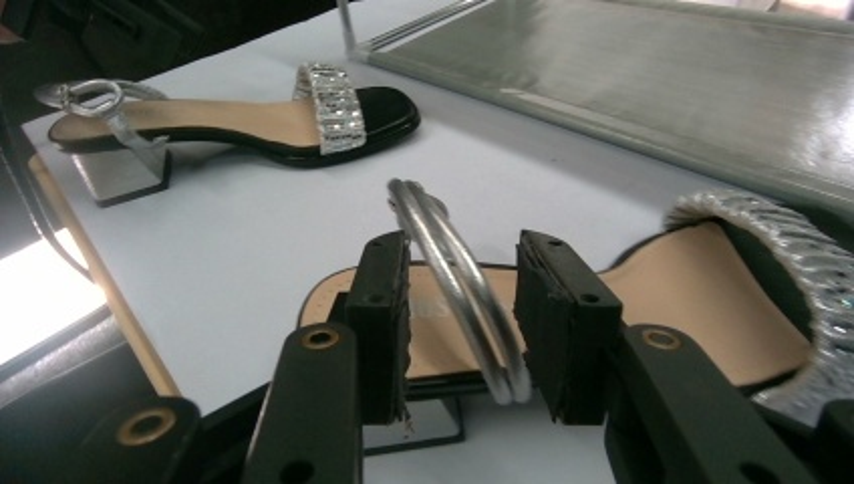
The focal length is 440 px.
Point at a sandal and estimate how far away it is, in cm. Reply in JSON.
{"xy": [339, 122], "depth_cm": 29.6}
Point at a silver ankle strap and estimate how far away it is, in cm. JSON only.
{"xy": [816, 263], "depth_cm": 14.3}
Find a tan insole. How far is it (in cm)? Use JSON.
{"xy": [685, 287], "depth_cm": 18.4}
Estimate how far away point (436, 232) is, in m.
0.107
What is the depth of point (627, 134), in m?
0.287
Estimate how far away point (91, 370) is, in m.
0.330
